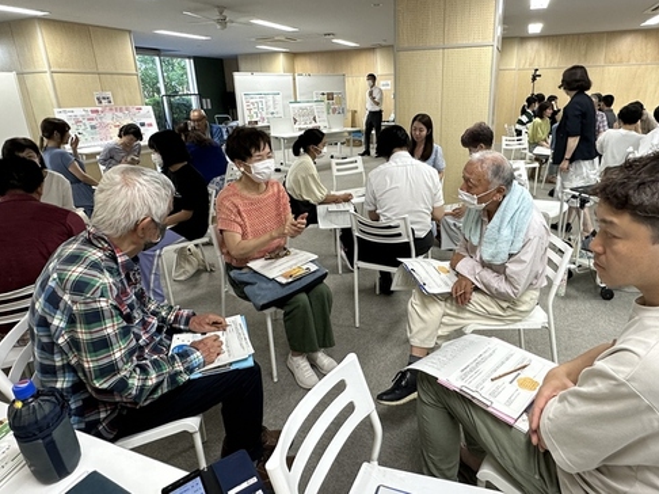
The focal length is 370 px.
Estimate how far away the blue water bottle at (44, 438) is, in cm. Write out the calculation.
Edge pixels: (22, 380), (65, 478)
True span ≈ 22.1 cm
Apparent span = √((65 - 22)² + (478 - 380)²) = 107 px
Depth = focal length × true span / apparent span = 370 × 22.1 / 107 = 76.4 cm
